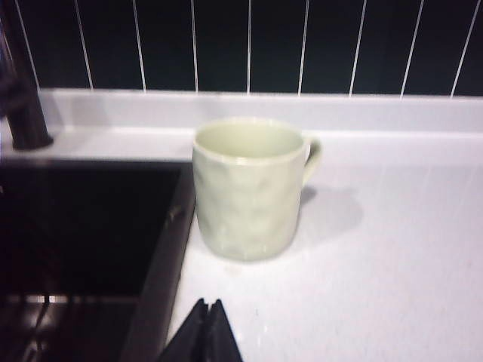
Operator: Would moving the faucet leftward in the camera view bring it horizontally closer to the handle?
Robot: no
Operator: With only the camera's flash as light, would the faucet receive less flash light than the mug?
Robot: yes
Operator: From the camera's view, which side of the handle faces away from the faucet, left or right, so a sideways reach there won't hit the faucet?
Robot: right
